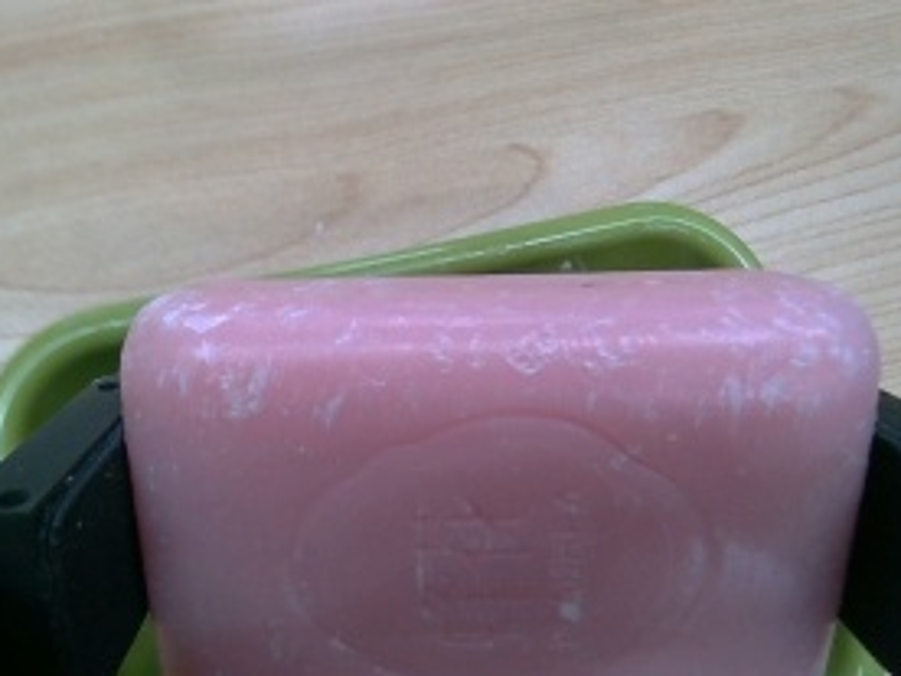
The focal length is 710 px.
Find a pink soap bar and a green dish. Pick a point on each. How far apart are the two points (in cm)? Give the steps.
Pink soap bar: pixel (501, 481), depth ≈ 7.0 cm
Green dish: pixel (638, 236), depth ≈ 11.4 cm
Offset across the image ≈ 4.4 cm
Depth offset = 11.4 - 7.0 = 4.4 cm
Distance = √(offset across the image² + depth offset²) = √(4.4² + 4.4²) = 6.2 cm
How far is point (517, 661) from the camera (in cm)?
7.7
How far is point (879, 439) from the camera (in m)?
0.074
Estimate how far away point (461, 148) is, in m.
0.156
